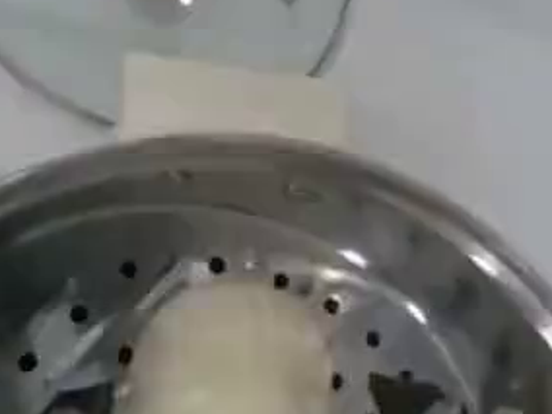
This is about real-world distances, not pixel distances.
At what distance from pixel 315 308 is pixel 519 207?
28.8 centimetres

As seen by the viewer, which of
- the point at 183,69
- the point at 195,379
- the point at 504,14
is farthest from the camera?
the point at 504,14

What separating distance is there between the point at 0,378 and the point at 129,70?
114 millimetres

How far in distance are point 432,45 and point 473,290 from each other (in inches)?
12.17

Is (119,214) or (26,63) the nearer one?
(119,214)

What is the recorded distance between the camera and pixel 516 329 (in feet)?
0.730

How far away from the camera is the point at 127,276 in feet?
0.767

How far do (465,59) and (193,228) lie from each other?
13.03 inches

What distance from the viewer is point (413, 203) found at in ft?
0.653

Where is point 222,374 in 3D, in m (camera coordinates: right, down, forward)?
(-0.016, 0.050, 0.188)

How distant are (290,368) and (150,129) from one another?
8.7cm

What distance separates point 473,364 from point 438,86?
0.926 feet

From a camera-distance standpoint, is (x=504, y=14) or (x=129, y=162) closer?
(x=129, y=162)

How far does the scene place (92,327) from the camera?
0.225 metres

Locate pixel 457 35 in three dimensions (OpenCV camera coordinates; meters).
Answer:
(0.136, -0.129, 0.502)

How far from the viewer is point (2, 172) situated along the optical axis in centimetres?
36.6

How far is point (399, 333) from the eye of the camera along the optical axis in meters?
0.263

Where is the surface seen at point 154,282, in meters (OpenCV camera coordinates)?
(-0.047, 0.029, 0.237)

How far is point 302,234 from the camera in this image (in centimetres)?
25.5

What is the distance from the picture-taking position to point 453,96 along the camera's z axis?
1.606ft

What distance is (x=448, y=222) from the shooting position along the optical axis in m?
0.203

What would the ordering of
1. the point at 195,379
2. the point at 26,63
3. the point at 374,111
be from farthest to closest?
the point at 374,111, the point at 26,63, the point at 195,379

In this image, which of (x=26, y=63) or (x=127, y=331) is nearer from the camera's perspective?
(x=127, y=331)
